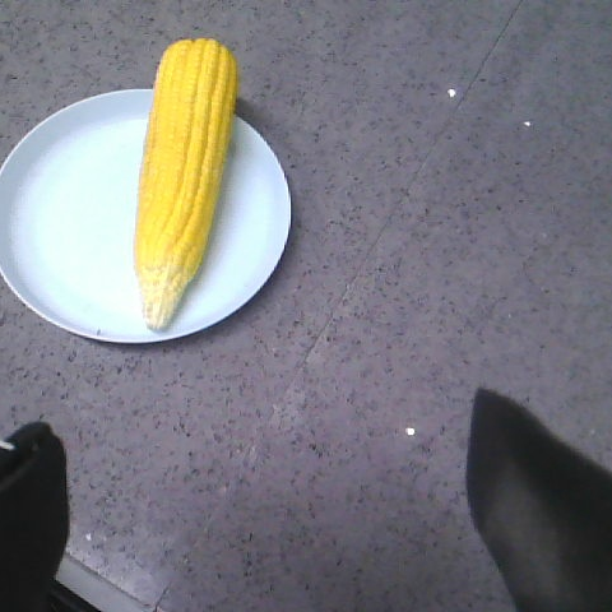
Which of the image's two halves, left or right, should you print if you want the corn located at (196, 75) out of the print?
right
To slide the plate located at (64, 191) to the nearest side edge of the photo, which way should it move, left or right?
left
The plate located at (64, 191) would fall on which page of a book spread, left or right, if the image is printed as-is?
left
